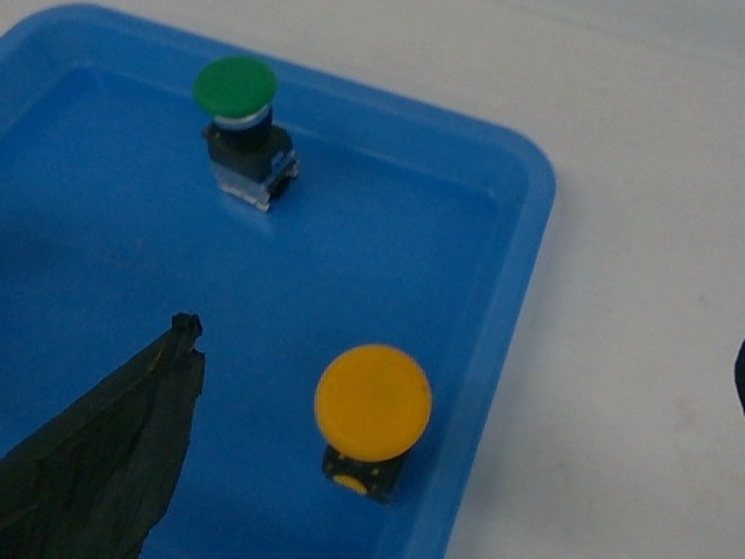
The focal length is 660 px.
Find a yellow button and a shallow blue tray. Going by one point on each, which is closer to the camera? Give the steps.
Yellow button: pixel (374, 390), depth ≈ 22.3 cm
Shallow blue tray: pixel (61, 146), depth ≈ 37.5 cm
Comparison: 22.3 < 37.5
Answer: yellow button
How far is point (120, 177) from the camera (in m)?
0.362
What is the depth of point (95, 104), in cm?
39.5
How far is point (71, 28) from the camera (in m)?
0.401
